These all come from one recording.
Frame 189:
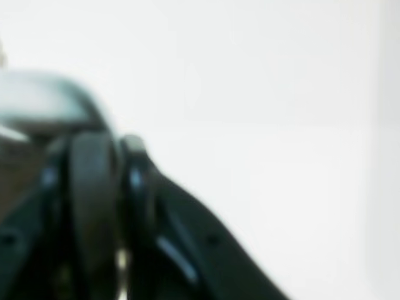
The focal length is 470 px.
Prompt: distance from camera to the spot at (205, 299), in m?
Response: 0.072 metres

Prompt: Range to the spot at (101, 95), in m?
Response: 0.323 metres

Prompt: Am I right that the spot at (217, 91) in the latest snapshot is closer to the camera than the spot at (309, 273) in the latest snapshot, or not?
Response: nope

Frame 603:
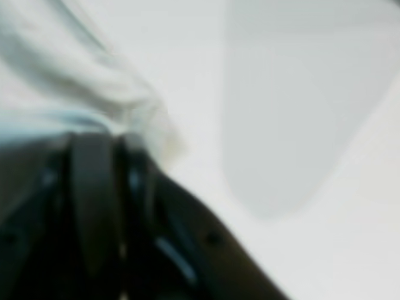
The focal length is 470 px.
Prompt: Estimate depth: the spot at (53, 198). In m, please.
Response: 0.092 metres

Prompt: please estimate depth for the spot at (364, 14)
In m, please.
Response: 0.433 metres

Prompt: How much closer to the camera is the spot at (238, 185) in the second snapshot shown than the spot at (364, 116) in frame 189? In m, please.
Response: 0.066 metres

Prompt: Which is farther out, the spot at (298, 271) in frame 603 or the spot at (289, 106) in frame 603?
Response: the spot at (289, 106) in frame 603

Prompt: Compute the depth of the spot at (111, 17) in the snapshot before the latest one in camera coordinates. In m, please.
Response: 0.357 metres

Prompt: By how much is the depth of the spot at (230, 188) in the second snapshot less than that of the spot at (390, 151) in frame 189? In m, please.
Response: 0.059 metres

